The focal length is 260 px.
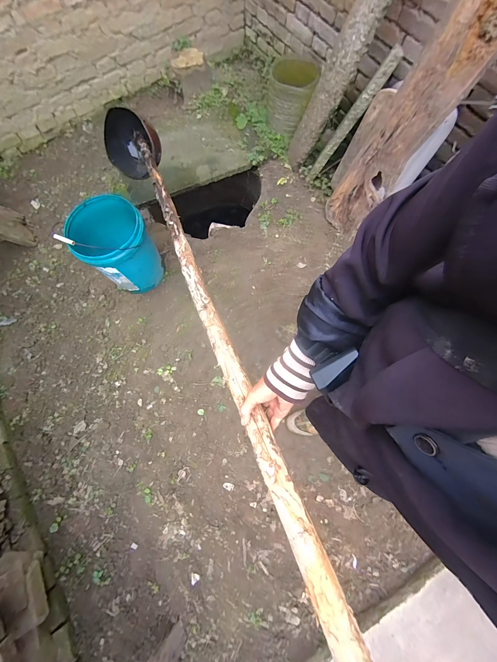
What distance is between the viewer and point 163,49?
4.689ft

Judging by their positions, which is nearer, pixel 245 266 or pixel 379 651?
pixel 379 651

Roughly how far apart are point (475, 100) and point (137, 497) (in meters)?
1.93

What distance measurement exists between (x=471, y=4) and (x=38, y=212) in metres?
1.88

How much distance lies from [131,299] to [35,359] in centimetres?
48.5

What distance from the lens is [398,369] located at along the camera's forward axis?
0.620ft

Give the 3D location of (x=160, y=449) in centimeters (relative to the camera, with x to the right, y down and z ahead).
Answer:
(-35.9, 48.7, 107.8)

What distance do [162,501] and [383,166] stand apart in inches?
63.18

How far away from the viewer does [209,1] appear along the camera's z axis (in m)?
1.36

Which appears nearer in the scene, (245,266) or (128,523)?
(128,523)

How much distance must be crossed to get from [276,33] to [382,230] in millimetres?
1928

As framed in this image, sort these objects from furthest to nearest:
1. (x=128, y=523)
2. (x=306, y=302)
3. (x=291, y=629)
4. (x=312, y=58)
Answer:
(x=312, y=58), (x=128, y=523), (x=291, y=629), (x=306, y=302)

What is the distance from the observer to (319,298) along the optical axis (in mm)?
332

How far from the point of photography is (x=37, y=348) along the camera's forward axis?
118.9cm

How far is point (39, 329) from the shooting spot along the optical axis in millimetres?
1214

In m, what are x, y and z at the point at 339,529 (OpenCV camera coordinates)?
(0.327, 0.713, 0.941)

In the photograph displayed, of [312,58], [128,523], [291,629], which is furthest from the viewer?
[312,58]

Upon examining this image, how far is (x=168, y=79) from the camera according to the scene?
144.9cm

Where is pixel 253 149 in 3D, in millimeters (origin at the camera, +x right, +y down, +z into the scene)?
(27, -1026, 1488)

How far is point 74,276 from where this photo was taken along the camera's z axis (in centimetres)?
133.3

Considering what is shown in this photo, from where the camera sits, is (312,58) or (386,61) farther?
(312,58)

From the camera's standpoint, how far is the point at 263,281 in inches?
50.93

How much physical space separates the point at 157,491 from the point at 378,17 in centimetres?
193.5
